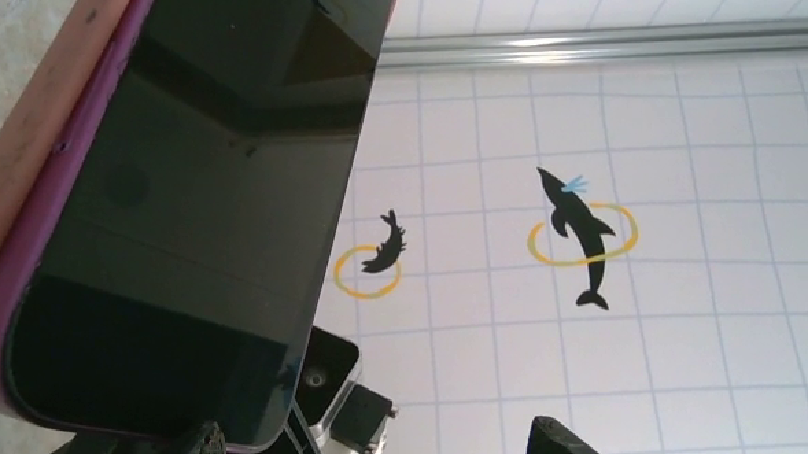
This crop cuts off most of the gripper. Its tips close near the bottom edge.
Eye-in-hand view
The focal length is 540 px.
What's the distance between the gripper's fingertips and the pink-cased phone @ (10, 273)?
About 0.063 metres.
